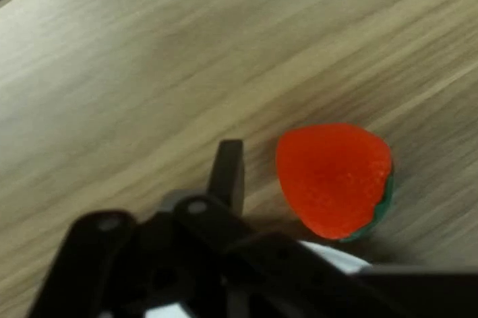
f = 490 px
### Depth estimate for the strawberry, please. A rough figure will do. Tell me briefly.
179 millimetres or so.

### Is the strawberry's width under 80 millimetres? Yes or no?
yes

